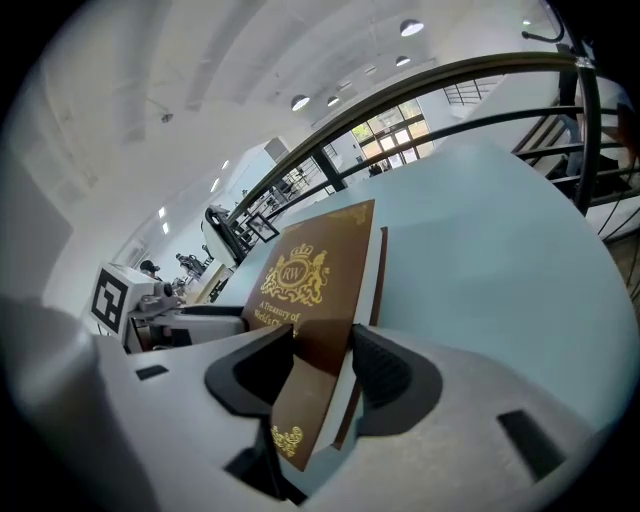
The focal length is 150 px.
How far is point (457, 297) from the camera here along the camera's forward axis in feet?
0.474

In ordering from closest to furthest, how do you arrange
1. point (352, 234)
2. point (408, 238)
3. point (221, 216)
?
point (352, 234) < point (408, 238) < point (221, 216)

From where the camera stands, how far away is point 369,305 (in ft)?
0.381

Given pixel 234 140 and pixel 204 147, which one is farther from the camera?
pixel 234 140

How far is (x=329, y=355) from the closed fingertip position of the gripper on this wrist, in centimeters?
2.9

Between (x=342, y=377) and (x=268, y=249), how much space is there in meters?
0.662

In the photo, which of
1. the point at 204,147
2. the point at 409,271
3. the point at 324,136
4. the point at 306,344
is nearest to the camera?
the point at 306,344

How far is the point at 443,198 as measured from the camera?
0.851 feet

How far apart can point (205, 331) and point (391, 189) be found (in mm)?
502

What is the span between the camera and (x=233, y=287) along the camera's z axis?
2.108 ft

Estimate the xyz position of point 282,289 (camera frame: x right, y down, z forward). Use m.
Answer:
(-0.039, 0.039, 0.144)

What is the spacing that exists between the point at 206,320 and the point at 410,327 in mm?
228

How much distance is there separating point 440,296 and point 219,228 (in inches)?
50.05

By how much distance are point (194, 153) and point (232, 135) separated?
1.258m

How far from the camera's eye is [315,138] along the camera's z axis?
58.2cm

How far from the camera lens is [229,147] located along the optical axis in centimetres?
306.4

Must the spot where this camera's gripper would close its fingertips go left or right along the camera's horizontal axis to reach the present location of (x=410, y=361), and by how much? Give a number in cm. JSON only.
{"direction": "right", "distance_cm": 4.7}

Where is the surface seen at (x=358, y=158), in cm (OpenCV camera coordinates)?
(166.4, -420.6, 615.6)

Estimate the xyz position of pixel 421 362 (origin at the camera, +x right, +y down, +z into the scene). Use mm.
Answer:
(44, 50, 51)

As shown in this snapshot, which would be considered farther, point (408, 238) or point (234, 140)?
point (234, 140)

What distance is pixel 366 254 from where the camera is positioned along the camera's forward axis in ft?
0.394

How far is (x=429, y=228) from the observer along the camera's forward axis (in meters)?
0.239

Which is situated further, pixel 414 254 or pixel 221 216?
pixel 221 216

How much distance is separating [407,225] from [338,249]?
0.718 ft

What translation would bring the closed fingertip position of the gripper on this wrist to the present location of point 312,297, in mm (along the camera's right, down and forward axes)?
(-1, -13, 18)

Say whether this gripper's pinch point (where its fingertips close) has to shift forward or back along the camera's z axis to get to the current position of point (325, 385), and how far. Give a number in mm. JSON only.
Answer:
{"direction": "back", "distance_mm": 20}

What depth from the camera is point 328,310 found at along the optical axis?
113mm
